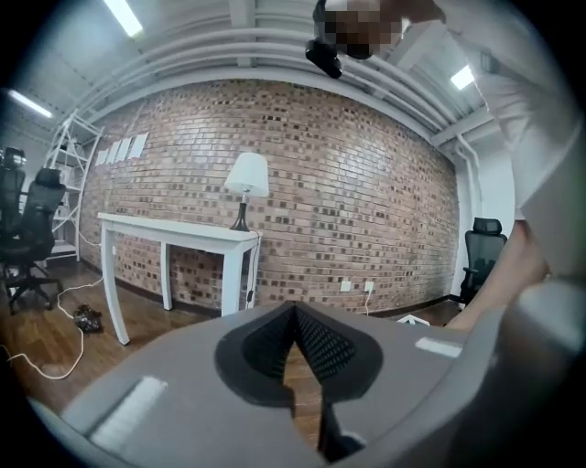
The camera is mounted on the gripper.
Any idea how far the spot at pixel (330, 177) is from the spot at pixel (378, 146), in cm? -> 73.7 cm
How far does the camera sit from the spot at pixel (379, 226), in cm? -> 117.3 cm
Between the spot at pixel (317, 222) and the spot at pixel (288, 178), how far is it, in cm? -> 41.6 cm
